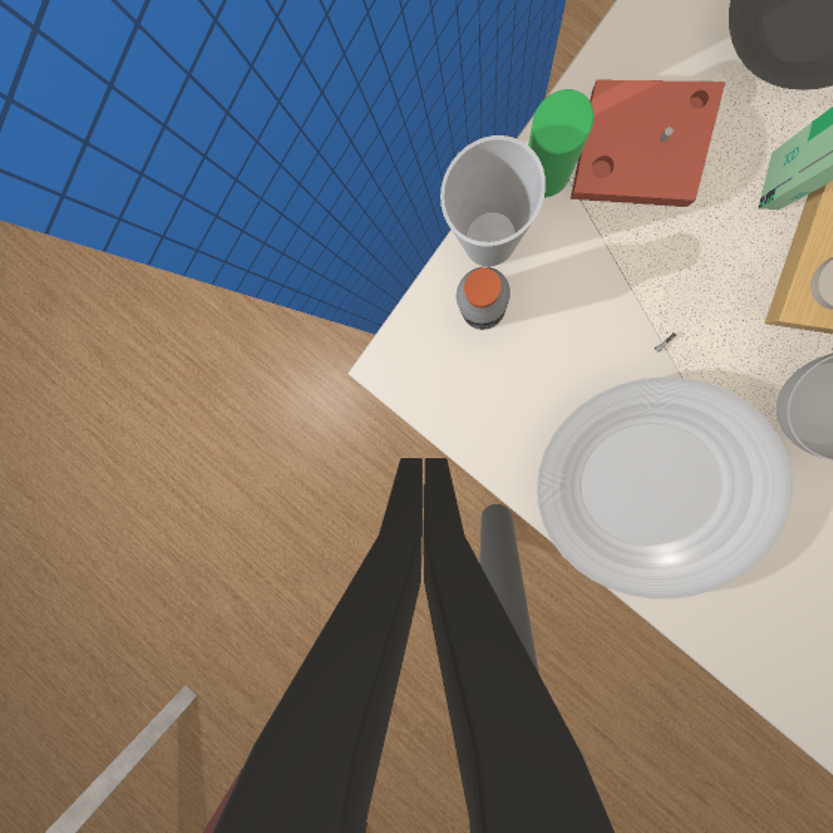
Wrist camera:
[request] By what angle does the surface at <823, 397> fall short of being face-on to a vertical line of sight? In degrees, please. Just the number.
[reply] 0
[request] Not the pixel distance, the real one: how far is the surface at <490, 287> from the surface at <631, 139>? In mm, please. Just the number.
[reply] 211
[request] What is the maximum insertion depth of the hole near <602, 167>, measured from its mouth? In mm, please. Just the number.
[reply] 9
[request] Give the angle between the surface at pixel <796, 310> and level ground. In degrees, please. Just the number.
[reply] 0
